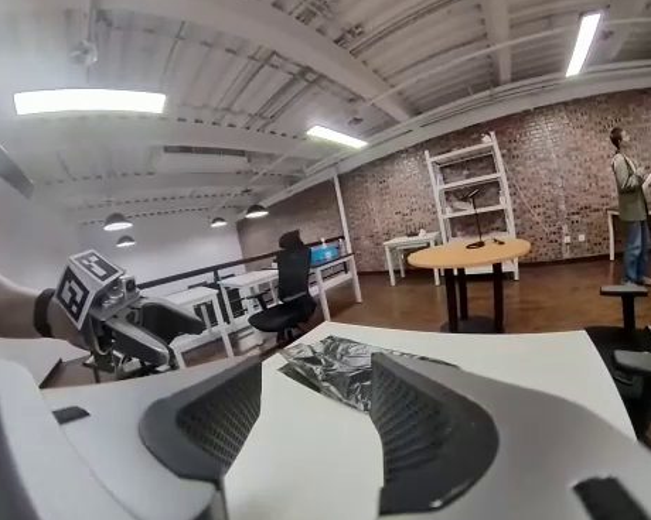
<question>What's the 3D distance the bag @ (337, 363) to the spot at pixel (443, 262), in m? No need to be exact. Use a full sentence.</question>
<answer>The direct distance between the bag @ (337, 363) and the spot at pixel (443, 262) works out to 1.2 meters.</answer>
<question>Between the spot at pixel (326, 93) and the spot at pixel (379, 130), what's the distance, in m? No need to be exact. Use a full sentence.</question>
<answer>The spot at pixel (326, 93) and the spot at pixel (379, 130) are 1.7 meters apart.</answer>
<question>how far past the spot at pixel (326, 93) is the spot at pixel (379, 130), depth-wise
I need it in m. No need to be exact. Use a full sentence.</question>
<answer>Taking the spot at pixel (326, 93) as the reference, the spot at pixel (379, 130) is farther away by 1.3 meters.</answer>
